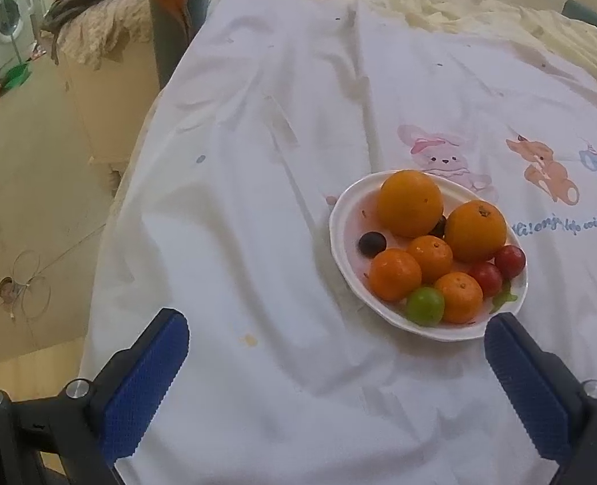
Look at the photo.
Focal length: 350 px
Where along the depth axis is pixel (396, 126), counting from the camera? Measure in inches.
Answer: Its depth is about 17 inches.
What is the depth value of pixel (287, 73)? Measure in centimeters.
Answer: 49 centimeters from the camera.
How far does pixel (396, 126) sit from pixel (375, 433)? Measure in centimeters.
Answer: They're about 38 centimeters apart.
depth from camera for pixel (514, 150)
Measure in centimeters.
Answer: Its depth is about 42 centimeters.
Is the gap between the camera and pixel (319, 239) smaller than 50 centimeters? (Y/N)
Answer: Y
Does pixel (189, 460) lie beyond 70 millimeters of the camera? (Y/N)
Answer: Y
